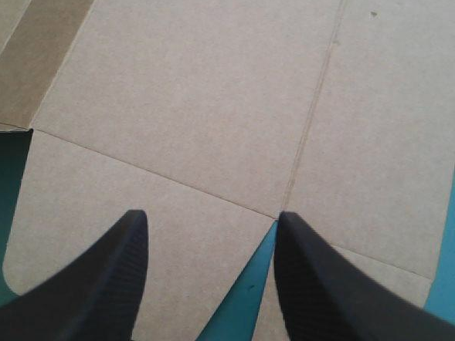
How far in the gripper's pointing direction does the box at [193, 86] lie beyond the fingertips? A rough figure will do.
7 inches
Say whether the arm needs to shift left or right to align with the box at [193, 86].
left
